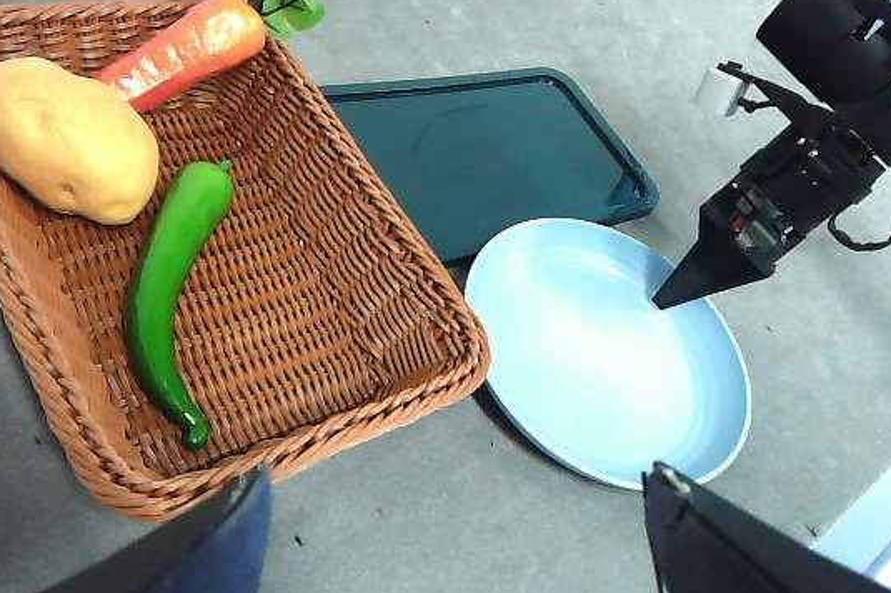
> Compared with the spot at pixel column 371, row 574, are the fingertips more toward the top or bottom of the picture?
top
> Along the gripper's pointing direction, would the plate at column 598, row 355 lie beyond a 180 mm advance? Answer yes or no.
yes
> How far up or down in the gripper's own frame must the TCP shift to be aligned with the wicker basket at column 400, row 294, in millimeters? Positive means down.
49
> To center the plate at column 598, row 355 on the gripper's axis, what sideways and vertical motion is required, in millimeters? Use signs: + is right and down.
(90, 111)
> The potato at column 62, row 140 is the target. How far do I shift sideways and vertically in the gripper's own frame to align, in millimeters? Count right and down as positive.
(-184, -34)
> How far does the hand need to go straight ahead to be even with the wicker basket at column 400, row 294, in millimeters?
274
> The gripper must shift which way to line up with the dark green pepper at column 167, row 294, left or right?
left
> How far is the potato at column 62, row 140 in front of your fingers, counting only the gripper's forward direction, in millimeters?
246
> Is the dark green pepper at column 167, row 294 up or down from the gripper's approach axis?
down
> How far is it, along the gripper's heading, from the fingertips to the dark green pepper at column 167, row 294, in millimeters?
235
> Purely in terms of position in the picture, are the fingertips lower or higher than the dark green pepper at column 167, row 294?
lower
